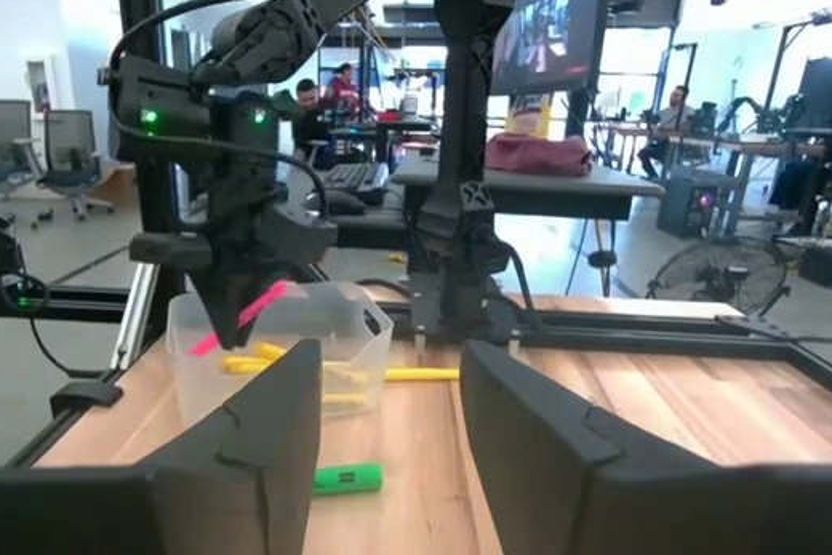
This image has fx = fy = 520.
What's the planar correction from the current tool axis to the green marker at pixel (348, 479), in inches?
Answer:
0.4 inches left; 8.3 inches down
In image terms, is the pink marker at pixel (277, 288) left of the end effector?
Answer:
yep
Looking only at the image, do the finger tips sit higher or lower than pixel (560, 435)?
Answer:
higher
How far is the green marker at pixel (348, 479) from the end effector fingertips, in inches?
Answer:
11.5 inches
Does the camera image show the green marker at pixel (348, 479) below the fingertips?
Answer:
yep
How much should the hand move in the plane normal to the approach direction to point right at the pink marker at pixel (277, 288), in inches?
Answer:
2.7 inches left; 4.2 inches down
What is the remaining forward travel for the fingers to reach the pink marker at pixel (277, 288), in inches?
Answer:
12.0 inches
